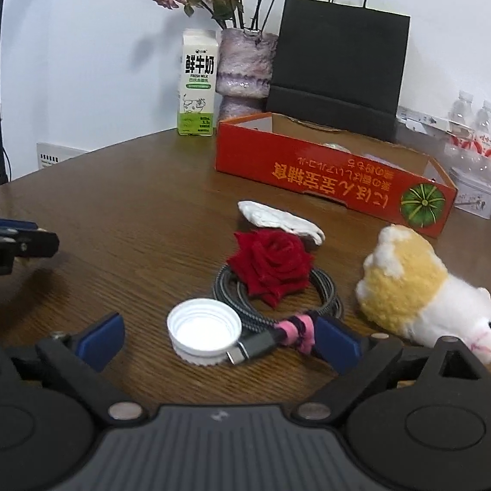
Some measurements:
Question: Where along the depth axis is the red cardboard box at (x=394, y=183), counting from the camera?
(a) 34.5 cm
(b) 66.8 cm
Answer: (a)

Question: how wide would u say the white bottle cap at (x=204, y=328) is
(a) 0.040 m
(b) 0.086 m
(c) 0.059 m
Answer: (a)

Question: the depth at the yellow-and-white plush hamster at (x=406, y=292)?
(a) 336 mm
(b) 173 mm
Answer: (b)

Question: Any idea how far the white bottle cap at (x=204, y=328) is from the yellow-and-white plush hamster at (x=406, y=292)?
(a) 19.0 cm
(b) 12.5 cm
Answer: (b)

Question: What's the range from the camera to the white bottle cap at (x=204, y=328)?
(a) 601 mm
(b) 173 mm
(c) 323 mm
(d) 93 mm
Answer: (b)

